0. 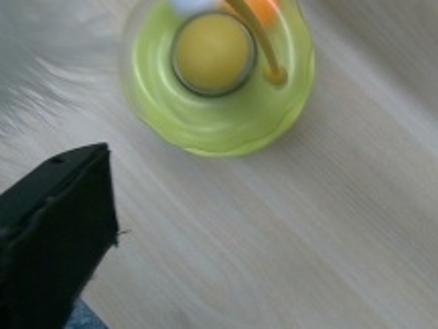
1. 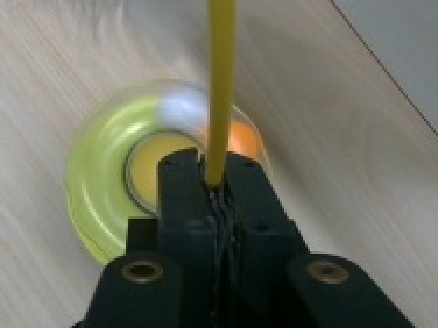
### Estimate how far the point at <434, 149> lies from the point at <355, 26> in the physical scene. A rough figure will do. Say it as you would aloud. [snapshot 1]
eight centimetres

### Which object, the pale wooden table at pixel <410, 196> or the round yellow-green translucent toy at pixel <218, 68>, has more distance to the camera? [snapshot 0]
the pale wooden table

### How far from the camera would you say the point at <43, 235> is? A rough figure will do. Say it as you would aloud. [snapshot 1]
twenty-five centimetres

